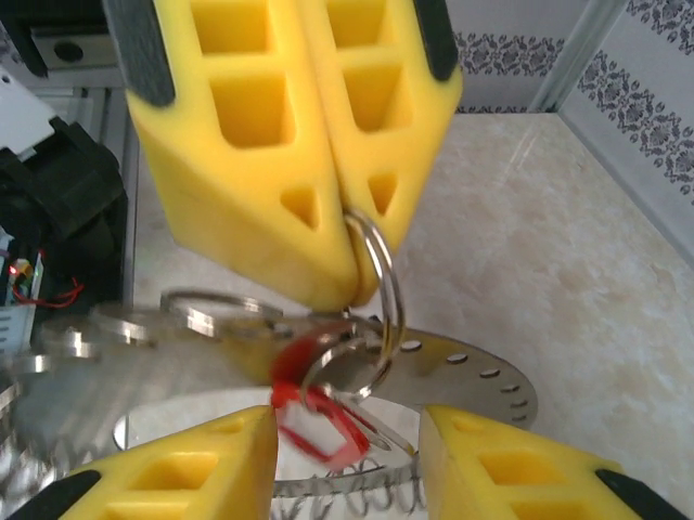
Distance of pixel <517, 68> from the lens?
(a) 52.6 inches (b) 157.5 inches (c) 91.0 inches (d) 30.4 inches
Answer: (d) 30.4 inches
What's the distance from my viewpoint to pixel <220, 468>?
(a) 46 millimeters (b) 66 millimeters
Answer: (b) 66 millimeters
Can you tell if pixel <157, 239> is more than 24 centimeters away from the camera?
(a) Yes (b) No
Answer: (a) Yes
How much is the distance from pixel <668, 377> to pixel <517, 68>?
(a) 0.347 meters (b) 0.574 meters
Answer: (b) 0.574 meters
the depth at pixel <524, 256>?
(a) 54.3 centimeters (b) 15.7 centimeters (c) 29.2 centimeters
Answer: (a) 54.3 centimeters
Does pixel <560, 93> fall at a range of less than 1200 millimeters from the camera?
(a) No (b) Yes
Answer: (b) Yes
